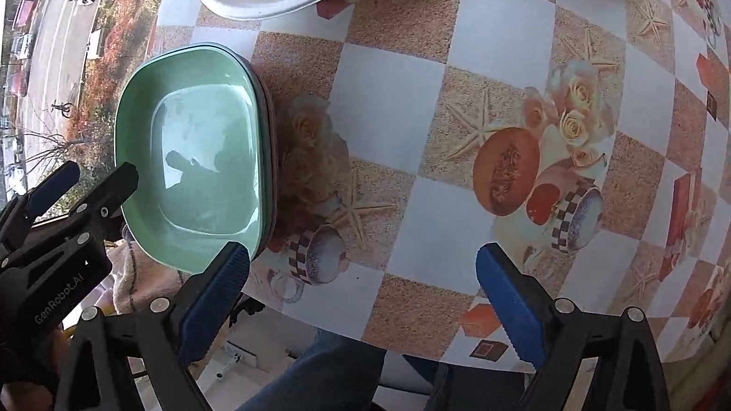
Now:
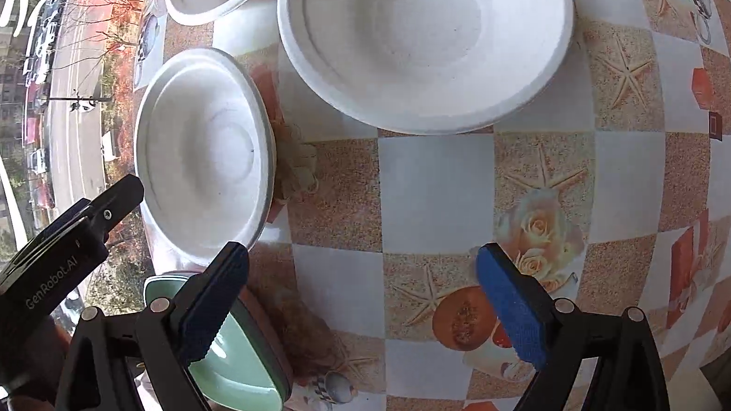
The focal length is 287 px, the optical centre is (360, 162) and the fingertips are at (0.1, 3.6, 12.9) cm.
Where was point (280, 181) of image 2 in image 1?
out of view
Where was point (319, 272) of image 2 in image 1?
[364, 78]
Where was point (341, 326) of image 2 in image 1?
[365, 152]
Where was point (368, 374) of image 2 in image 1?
[374, 234]
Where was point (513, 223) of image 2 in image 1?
[562, 78]
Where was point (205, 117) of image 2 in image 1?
out of view
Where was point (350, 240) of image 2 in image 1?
[415, 46]
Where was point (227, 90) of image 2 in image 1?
out of view
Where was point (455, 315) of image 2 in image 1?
[499, 159]
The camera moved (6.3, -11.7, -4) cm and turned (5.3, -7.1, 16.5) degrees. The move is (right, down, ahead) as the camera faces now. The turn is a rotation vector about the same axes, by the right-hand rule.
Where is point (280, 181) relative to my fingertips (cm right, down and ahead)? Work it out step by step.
In image 1: out of view, so can't triangulate
Estimated depth ≈ 17.7 cm
Right of the camera ≈ -5.1 cm
Down from the camera ≈ 1.2 cm
Offset = (right, down, depth) - fingertips = (-5.1, 1.2, 17.7) - (0.1, 3.6, 12.9) = (-5.2, -2.4, 4.8) cm
Between the fingers? no
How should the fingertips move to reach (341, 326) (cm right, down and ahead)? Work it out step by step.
In image 1: (365, 152)
Lens distortion: too large to triangulate
Estimated depth ≈ 17.6 cm
Right of the camera ≈ -1.3 cm
Down from the camera ≈ 11.5 cm
Offset = (right, down, depth) - fingertips = (-1.3, 11.5, 17.6) - (0.1, 3.6, 12.9) = (-1.4, 7.9, 4.7) cm
Between the fingers? no
